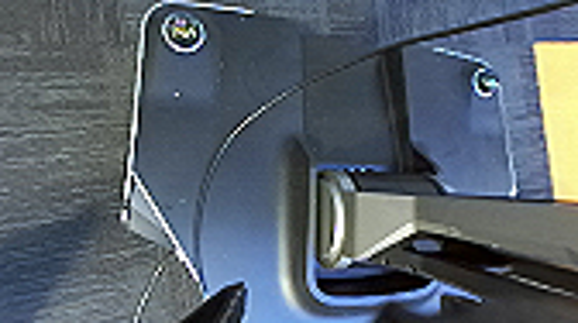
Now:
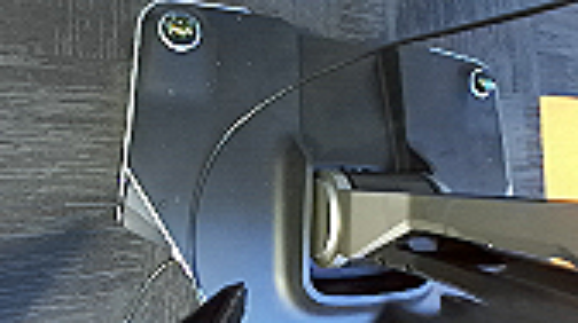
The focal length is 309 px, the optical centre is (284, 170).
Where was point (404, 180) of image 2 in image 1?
[407, 180]
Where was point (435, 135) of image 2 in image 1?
[438, 135]
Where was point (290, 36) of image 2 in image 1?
[293, 36]
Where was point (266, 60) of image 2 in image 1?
[270, 61]
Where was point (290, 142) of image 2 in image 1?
[294, 143]
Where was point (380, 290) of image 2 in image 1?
[385, 290]
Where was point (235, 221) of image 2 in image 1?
[240, 223]
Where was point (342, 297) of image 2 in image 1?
[346, 297]
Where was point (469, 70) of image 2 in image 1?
[473, 70]
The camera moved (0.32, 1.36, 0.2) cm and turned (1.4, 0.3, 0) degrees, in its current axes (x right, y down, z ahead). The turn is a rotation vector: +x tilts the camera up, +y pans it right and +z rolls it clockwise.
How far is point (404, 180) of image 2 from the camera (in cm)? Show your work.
In image 1: (407, 180)
Lens distortion: small
Without the rotation = (407, 180) rotated by (-1.4, -0.3, 0) degrees = (405, 188)
Parallax in y = 188 - 180 = 8 px, too small to triangulate
Estimated depth: about 40.4 cm
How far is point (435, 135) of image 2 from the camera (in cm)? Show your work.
In image 1: (438, 135)
Lens distortion: small
Without the rotation = (438, 135) rotated by (-1.4, -0.3, 0) degrees = (436, 143)
Parallax in y = 143 - 135 = 8 px, too small to triangulate
Estimated depth: about 53.9 cm
